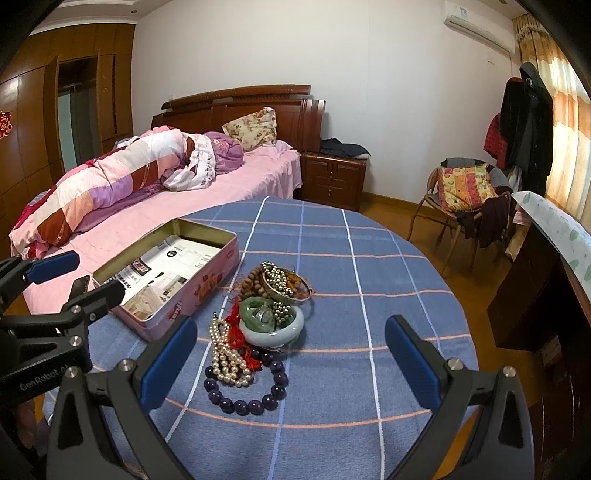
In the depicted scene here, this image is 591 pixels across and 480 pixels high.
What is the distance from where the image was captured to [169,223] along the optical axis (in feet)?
1.194

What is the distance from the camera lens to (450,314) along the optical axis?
0.250 metres

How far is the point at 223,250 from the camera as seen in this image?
0.303m

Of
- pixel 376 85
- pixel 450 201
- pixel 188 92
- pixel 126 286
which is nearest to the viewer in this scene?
pixel 126 286

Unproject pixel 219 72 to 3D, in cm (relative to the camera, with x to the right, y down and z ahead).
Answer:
(-71.1, -186.2, 171.7)

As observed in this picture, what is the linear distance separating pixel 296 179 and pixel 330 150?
0.405 metres

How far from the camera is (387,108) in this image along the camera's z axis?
157.4 cm

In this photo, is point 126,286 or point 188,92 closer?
point 126,286

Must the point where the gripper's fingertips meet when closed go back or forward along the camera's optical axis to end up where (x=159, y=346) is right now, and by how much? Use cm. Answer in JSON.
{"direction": "back", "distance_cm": 5.4}

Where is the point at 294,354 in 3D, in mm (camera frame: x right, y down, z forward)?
(7, 110, 228)

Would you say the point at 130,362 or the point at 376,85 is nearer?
the point at 130,362

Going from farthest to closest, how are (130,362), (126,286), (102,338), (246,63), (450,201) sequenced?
1. (246,63)
2. (450,201)
3. (126,286)
4. (102,338)
5. (130,362)

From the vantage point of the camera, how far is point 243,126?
1651 mm

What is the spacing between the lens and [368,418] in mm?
159

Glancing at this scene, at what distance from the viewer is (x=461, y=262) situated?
133.4 cm

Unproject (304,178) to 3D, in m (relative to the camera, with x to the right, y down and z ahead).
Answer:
(0.137, -0.611, 1.795)

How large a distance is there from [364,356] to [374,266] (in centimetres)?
16.6

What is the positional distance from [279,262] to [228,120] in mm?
1988

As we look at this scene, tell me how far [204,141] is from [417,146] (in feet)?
5.886

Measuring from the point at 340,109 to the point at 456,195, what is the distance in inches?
49.98

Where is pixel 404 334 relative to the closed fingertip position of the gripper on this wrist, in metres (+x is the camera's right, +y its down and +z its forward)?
(0.049, -0.001, -0.044)

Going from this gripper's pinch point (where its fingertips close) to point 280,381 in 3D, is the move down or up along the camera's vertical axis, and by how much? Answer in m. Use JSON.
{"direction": "down", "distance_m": 0.088}

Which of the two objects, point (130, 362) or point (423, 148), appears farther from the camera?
point (423, 148)

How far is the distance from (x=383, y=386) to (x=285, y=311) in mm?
138

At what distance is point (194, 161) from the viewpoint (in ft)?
3.526

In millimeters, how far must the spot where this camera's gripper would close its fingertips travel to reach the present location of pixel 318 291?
185

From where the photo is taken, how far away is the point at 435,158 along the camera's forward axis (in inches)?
65.56
